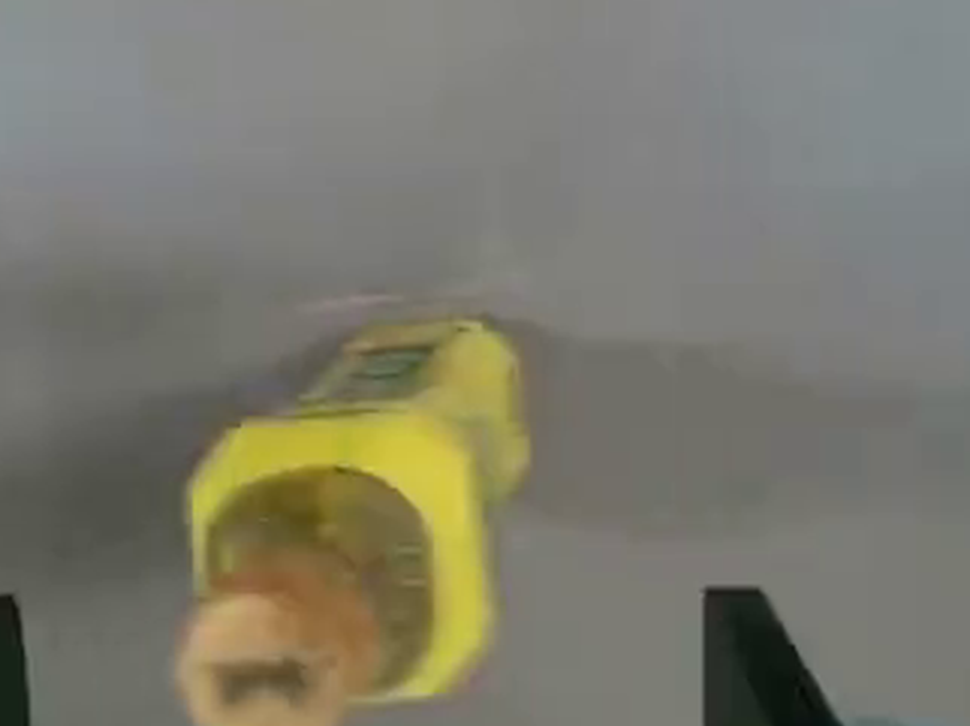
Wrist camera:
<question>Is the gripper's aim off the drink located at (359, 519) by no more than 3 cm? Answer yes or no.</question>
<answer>Yes</answer>
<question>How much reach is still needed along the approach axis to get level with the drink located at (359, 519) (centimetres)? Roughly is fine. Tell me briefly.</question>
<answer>Roughly 6 cm.</answer>
